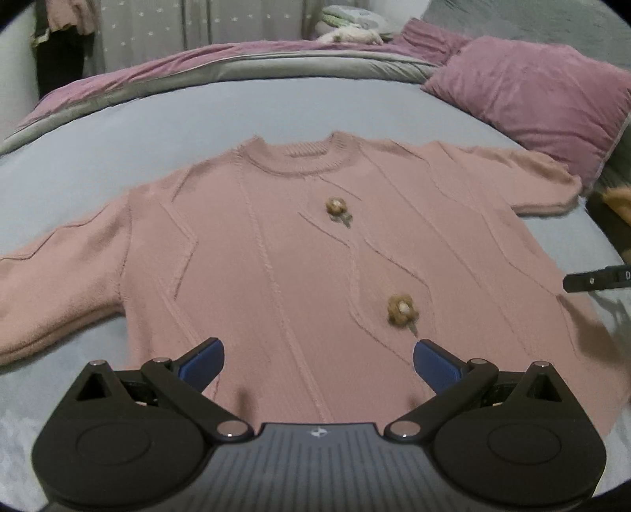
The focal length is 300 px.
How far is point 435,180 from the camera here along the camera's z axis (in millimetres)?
360

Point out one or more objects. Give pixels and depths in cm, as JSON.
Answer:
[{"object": "purple pillow", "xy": [532, 99], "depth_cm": 46.5}, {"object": "pink knit sweater", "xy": [284, 252], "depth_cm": 25.8}]

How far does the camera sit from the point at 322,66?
2.538 ft

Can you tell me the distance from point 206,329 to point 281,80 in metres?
0.838

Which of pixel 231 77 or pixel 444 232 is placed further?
pixel 231 77

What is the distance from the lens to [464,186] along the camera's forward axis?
358 mm

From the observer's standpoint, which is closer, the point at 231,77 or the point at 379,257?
the point at 379,257

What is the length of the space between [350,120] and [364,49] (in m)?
0.568

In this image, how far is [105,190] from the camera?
0.341m

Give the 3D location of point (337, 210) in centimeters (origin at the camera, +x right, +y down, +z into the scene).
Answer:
(1.9, -6.2, 29.4)

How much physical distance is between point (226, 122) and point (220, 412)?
564 mm

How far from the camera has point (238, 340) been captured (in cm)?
19.9

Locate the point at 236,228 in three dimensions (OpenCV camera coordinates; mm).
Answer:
(-79, -41, 273)

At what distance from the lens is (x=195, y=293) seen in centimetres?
22.0

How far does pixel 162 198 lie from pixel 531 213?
1.619ft

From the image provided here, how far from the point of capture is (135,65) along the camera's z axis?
1448 millimetres

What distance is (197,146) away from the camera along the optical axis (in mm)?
426

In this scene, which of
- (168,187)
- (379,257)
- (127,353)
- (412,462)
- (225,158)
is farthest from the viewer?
(225,158)
